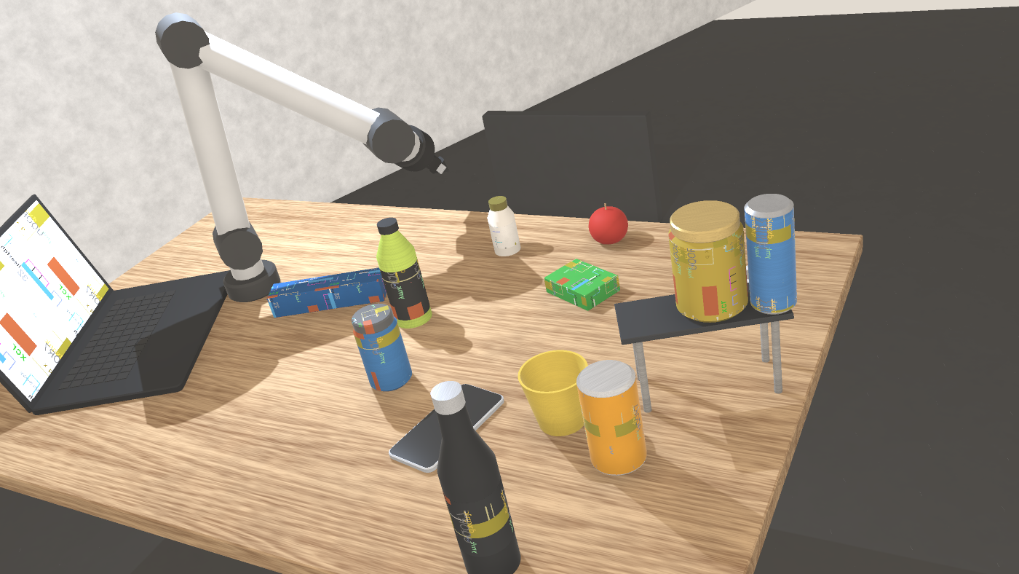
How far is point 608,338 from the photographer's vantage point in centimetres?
131.1

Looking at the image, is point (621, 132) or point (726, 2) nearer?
point (621, 132)

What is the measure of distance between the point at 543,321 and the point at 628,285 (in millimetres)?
148

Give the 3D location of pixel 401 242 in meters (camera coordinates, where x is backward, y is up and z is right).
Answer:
(-1.376, 0.066, -0.159)

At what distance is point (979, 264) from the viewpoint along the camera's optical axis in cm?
291.1

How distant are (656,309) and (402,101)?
3394mm

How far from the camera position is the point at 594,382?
3.379ft

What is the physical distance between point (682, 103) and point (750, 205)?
3596mm

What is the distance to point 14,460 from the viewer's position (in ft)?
4.356

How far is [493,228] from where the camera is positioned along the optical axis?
1.548 m

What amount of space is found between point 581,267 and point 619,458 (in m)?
0.441

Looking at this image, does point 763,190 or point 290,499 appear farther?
point 763,190

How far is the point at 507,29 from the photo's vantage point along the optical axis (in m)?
4.601

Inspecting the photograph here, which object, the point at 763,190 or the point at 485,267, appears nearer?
the point at 485,267

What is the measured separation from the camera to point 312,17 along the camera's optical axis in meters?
3.948

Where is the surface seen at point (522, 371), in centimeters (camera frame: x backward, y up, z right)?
(-115.5, -10.5, 1.7)

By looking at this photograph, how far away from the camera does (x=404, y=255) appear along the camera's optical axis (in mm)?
1375
